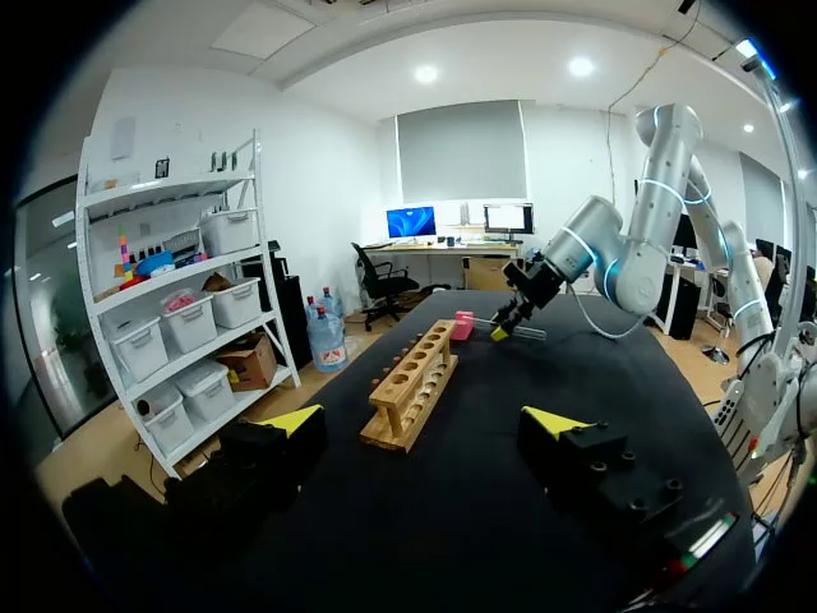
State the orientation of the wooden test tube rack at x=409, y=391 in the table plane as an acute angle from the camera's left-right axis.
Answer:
65°.
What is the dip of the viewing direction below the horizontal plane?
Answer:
18°.
